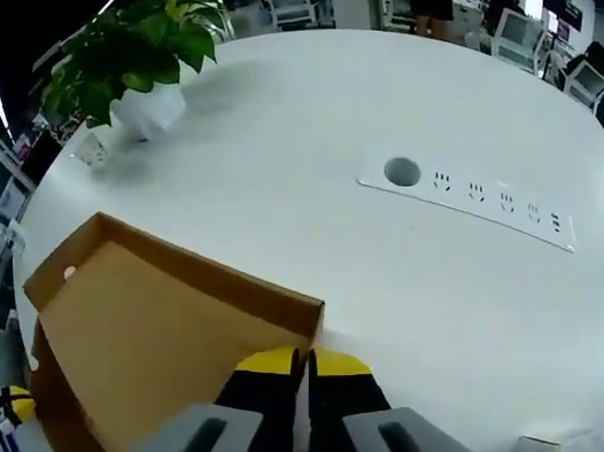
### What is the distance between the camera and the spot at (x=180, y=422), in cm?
4.4

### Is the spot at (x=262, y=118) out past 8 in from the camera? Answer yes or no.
Yes.

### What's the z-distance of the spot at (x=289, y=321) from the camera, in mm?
158

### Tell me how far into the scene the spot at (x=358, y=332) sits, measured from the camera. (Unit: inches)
6.9

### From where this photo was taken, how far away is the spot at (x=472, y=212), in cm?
20.5

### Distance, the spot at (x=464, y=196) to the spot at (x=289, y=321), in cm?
21.4

